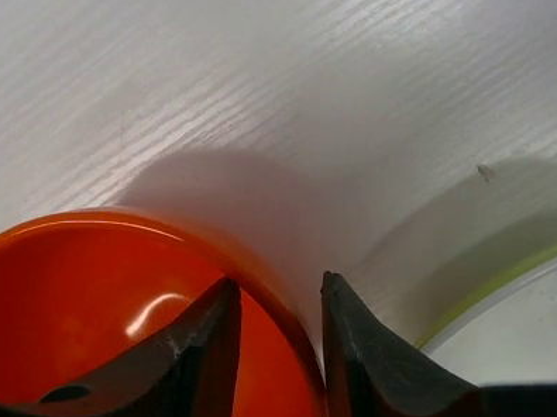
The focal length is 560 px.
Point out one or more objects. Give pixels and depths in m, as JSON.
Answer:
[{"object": "orange bowl", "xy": [59, 312], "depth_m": 0.181}]

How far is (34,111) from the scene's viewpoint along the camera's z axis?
18.5 cm

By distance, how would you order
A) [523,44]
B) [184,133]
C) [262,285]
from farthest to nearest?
[184,133]
[523,44]
[262,285]

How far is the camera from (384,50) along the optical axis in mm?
165

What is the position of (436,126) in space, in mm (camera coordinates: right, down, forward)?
(48, -25, 167)

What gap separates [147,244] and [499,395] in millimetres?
154

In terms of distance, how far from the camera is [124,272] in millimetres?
181

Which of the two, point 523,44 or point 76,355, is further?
point 76,355

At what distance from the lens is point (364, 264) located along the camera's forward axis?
18.1cm

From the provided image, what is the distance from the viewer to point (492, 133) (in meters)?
0.165

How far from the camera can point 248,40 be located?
6.68 inches

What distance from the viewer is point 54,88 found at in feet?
0.598

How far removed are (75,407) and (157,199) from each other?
0.125 metres

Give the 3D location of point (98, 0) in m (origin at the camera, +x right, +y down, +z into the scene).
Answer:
(-0.055, -0.064, 0.174)

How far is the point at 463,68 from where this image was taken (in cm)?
16.2

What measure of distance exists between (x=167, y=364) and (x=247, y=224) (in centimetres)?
9.8

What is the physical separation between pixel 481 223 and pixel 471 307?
0.027 metres
